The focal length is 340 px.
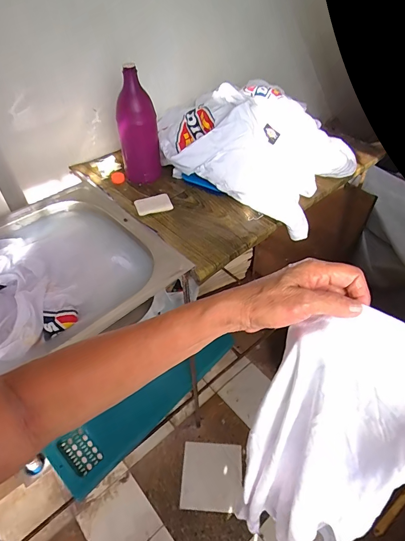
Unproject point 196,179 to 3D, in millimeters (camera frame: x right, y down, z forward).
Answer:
(-15, -206, 775)

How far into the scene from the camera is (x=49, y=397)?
0.961ft

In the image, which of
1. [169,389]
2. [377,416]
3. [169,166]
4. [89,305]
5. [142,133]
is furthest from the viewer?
[169,389]

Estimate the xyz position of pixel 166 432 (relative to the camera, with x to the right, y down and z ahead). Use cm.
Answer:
(-13.1, 58.6, 122.8)

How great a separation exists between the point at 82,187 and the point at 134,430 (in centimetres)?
68.8

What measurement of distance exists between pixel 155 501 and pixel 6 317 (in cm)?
84.4

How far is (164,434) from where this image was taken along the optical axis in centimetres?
122.4

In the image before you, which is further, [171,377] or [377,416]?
[171,377]

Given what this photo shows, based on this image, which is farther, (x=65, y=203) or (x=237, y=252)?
(x=65, y=203)

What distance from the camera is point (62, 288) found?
62.4cm

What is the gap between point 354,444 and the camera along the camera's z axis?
0.375 meters

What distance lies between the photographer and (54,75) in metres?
0.718

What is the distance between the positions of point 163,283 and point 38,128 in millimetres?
472

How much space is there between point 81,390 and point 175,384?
2.552 feet

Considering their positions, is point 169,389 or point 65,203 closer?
point 65,203

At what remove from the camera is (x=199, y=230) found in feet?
2.405

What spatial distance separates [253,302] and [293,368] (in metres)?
0.113

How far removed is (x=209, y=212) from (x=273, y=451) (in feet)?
1.580

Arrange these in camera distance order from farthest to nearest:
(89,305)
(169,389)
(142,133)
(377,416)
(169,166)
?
(169,389)
(169,166)
(142,133)
(89,305)
(377,416)

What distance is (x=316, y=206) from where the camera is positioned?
108.1 centimetres

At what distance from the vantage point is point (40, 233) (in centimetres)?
75.5

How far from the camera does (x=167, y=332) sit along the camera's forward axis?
0.304 m

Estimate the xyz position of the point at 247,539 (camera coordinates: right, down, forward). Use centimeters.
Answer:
(13.3, 79.8, 100.9)
